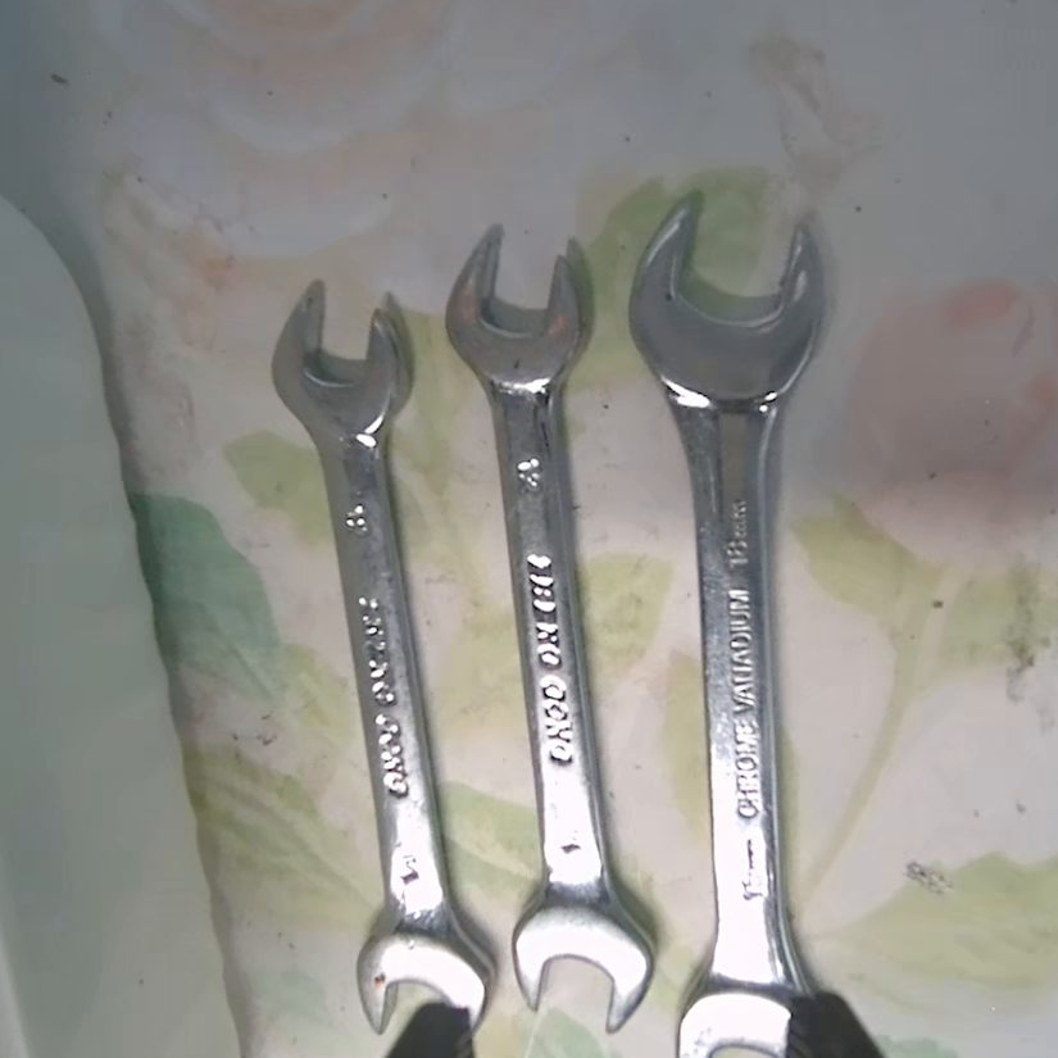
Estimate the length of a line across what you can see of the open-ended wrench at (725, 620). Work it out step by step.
Physical size ~ 14.4 cm
Opposite edges: (725, 299), (725, 1047)
Size in the image = 1047 - 299 = 748 px
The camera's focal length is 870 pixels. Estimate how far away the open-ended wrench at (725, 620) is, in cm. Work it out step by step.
Depth = focal length * physical size / size in the image = 870 * 14.4 / 748 = 16.7 cm
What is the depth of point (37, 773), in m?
0.140
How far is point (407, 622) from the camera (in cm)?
18.3
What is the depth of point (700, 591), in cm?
17.2
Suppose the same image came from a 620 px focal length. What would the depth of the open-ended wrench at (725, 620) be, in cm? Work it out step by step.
Depth = focal length * physical size / size in the image = 620 * 14.4 / 748 = 11.9 cm
